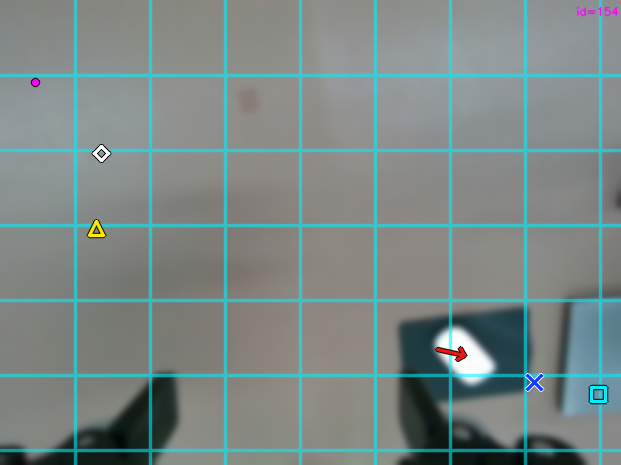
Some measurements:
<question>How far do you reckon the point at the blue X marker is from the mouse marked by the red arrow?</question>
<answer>Somewhere around 14.8 centimeters.</answer>
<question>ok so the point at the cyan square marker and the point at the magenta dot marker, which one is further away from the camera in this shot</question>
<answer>The point at the cyan square marker is the farther one.</answer>
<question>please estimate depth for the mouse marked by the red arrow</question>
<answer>Estimated at 57.6 centimeters.</answer>
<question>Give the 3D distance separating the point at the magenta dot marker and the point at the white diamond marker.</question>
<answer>approx 11.6 centimeters</answer>
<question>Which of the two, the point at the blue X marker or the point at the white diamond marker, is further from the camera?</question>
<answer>the point at the blue X marker</answer>
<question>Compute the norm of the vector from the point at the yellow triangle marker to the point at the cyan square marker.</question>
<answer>Looks like 83.3 centimeters.</answer>
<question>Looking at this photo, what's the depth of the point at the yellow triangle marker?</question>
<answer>Close to 54.4 centimeters.</answer>
